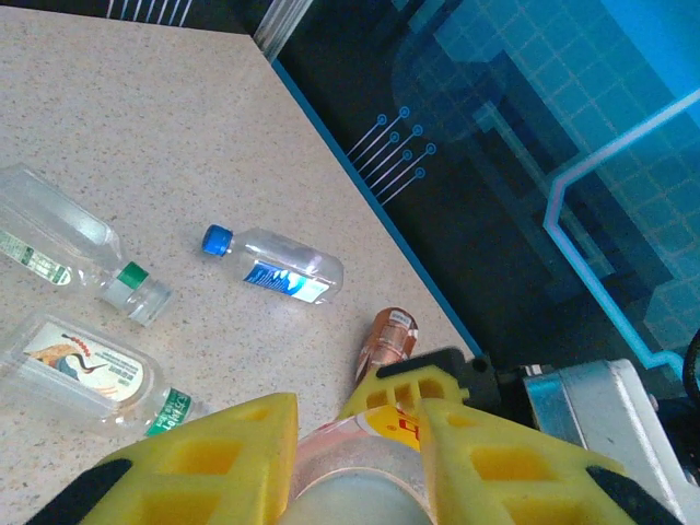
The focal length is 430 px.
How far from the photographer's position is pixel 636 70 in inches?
19.67

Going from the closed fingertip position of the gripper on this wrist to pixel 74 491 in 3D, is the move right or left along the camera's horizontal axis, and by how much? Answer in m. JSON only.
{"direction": "left", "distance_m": 0.038}

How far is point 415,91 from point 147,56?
1.266 feet

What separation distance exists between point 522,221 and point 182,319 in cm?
48.5

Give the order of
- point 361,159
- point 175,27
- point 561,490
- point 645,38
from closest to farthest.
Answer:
1. point 561,490
2. point 645,38
3. point 175,27
4. point 361,159

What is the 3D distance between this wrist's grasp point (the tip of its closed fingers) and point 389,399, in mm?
94

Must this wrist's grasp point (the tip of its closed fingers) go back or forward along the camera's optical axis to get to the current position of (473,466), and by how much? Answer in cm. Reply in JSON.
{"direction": "back", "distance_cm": 3.1}

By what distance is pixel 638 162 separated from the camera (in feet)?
1.729

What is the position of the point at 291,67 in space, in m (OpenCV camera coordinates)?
(-0.107, -0.358, 0.779)

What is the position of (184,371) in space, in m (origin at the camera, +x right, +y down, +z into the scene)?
(-0.156, 0.103, 0.399)

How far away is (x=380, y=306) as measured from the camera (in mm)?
614

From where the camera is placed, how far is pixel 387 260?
2.224 ft

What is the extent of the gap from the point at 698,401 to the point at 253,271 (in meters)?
0.383

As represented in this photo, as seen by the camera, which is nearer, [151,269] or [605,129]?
[151,269]

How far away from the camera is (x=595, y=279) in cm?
59.7

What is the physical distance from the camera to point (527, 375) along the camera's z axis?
0.180m

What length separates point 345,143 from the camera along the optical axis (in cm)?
76.4

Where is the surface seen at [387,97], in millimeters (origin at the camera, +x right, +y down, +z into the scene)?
(61, -266, 688)

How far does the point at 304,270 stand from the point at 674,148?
0.463 m

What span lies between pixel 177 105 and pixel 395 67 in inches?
13.07

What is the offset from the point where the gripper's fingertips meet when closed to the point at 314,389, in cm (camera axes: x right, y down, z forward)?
(-4.1, 10.9, 38.5)

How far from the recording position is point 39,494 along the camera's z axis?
296mm

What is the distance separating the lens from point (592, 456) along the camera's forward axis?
0.064 m

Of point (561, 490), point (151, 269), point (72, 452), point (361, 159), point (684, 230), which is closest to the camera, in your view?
point (561, 490)

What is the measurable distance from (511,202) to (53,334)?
57.5cm

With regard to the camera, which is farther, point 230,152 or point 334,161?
point 334,161

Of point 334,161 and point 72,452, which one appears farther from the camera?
point 334,161
